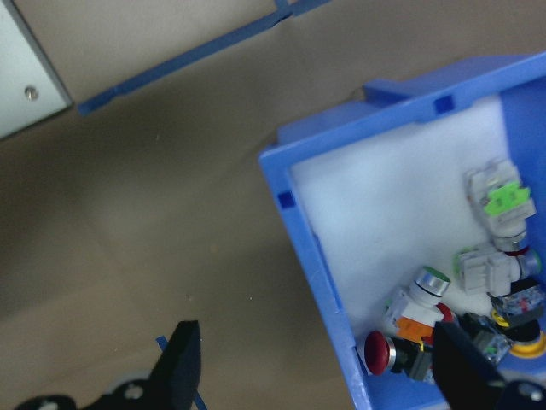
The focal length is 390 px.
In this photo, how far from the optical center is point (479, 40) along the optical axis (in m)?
0.313

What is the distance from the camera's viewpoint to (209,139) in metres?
0.333

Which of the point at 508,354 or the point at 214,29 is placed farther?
the point at 508,354

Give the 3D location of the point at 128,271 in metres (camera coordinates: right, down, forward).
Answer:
(-0.139, 0.062, 0.371)

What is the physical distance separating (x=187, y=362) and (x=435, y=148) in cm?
28.3

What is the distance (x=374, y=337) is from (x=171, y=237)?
213 mm

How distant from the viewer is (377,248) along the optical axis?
364 millimetres

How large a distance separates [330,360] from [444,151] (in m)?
0.236

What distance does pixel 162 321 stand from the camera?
390mm

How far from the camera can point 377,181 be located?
1.127ft

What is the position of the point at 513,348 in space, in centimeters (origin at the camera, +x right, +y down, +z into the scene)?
(21.1, 12.7, 35.2)

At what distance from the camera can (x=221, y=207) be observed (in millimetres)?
353

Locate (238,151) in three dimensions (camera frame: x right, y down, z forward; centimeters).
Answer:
(-3.3, -4.6, 33.7)

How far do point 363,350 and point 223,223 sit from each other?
18.8 centimetres

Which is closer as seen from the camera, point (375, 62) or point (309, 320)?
point (375, 62)

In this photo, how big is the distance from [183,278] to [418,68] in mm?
276

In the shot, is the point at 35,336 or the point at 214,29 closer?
the point at 214,29

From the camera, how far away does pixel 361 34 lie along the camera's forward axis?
31.0 cm

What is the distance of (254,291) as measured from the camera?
381mm

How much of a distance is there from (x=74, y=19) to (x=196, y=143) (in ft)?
0.425

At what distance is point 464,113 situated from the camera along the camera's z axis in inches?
12.85
